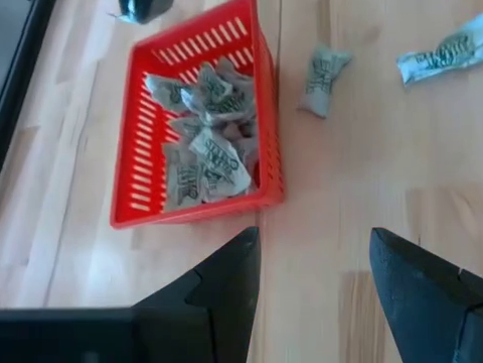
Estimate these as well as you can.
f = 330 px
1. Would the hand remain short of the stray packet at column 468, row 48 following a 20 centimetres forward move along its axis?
No.
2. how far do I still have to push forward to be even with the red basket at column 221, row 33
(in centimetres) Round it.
About 17 centimetres.
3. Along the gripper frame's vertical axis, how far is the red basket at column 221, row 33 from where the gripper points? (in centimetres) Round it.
Up: 8 centimetres.
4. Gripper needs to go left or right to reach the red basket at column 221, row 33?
Left.
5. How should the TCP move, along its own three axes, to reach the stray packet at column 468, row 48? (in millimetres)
Right: 105 millimetres, up: 66 millimetres, forward: 126 millimetres.
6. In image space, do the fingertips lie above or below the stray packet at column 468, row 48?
Below.
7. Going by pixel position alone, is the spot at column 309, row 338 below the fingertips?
Yes.
